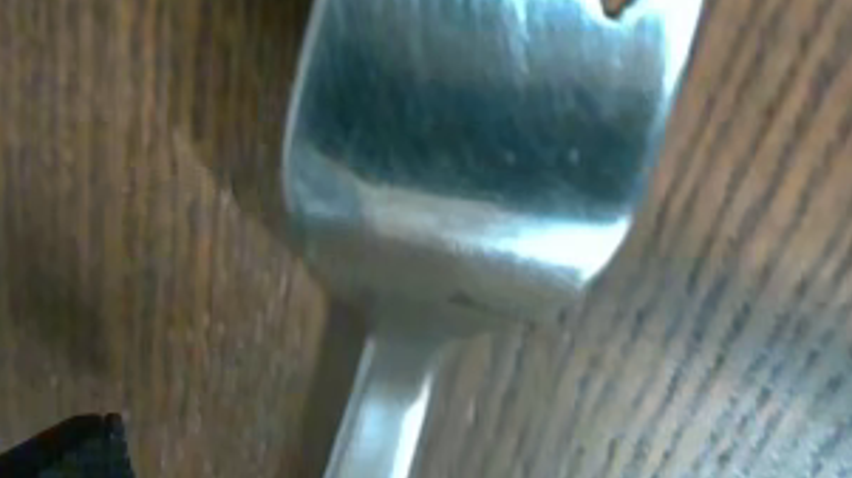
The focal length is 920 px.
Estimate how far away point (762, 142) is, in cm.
8.6
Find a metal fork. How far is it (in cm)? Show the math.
Pixel: (482, 94)
Opposite edges: (300, 71), (649, 167)
Size in the image = √((649 - 300)² + (167 - 71)²) = 362 px
True size ≈ 3.1 cm
Distance from the camera = focal length · true size / size in the image = 920 · 3.1 / 362 = 7.9 cm
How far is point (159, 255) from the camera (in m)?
0.09
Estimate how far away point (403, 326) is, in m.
0.10
